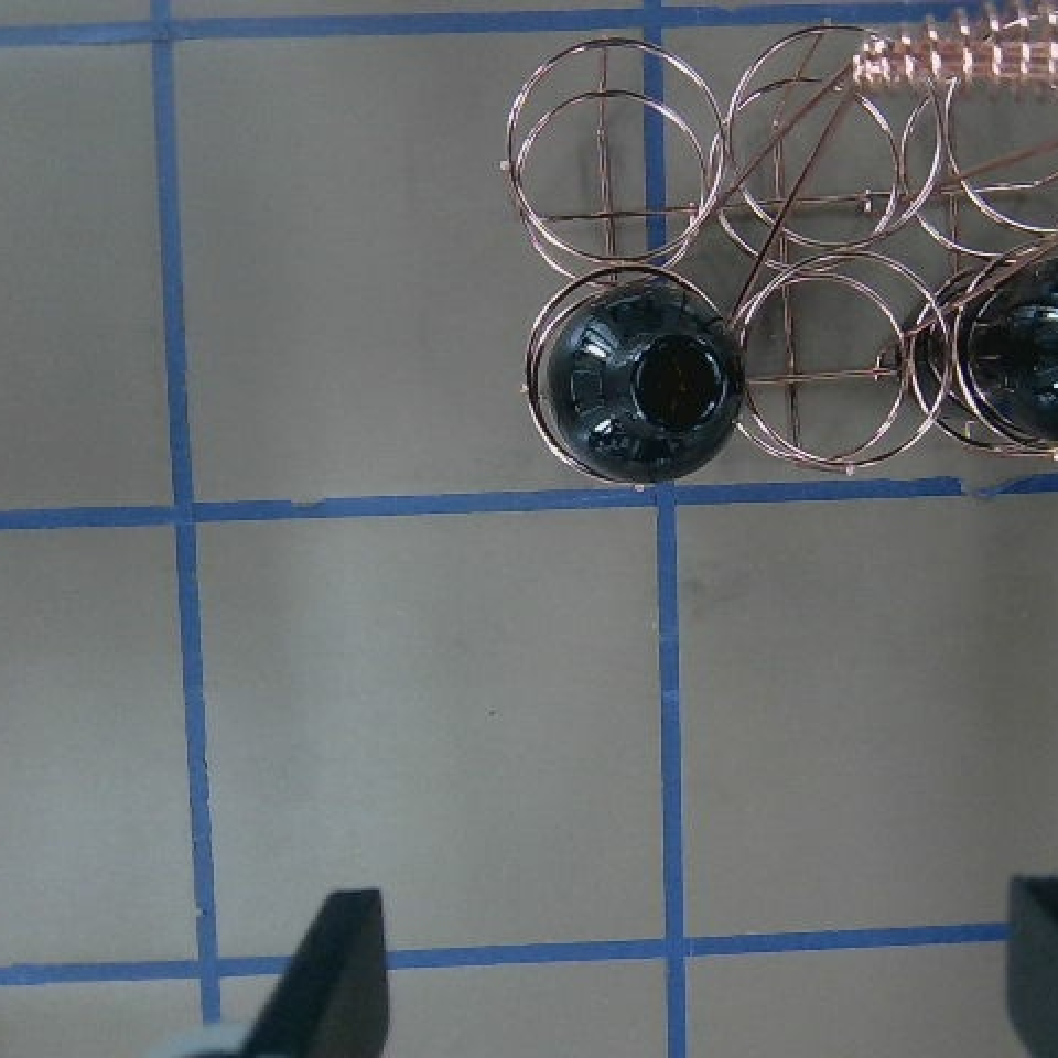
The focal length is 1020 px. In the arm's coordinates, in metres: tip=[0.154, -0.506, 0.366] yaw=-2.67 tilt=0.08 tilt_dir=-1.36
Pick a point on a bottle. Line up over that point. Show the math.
Bottle: pixel (644, 375)
Where the gripper would land: (624, 633)
Gap right in the picture ≈ 0.000 m
Gap up in the picture ≈ 0.097 m
Picture right, in the arm's axes = (cos(yaw), sin(yaw)) = (cos(-2.67), sin(-2.67)) = (-0.891, -0.454)
Picture up, in the arm's axes = (-sin(yaw), cos(yaw)) = (0.454, -0.891)
Move = gap right × picture right + gap up × picture up = 0.000 × (-0.891, -0.454) + 0.097 × (0.454, -0.891) = (0.044, -0.086) m
Target = tip + move = (0.154, -0.506) + (0.044, -0.086) = (0.198, -0.592) m
Length of the move = √(0.044² + (-0.086)²) = 0.097 m
Lined up before moving (within 0.02 m)? 0.097 ≥ 0.02, so no
